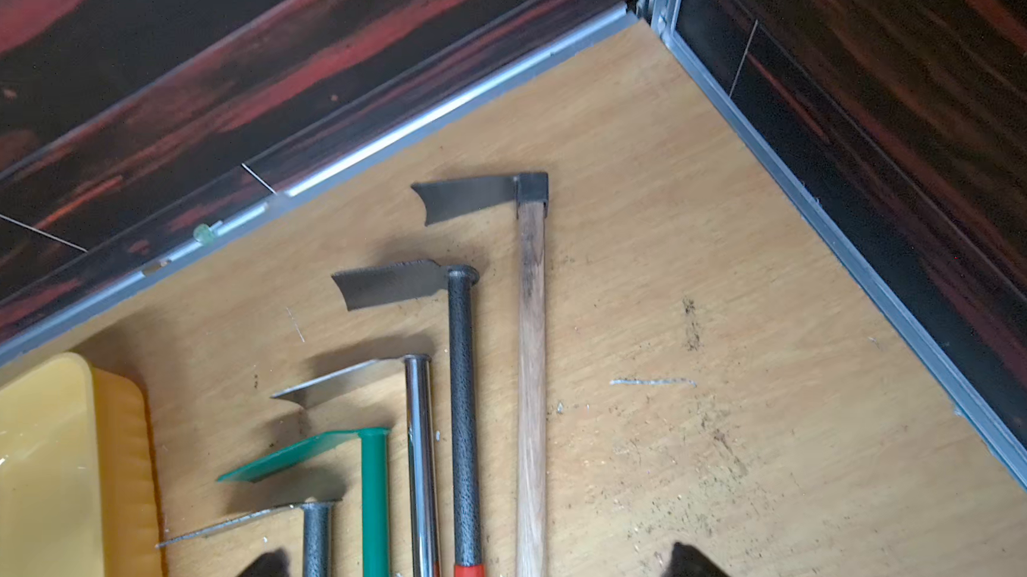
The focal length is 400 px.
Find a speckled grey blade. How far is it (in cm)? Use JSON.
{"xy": [403, 281], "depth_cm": 37.2}
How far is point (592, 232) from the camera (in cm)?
38.2
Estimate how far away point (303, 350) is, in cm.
42.2
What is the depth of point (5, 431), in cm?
45.2
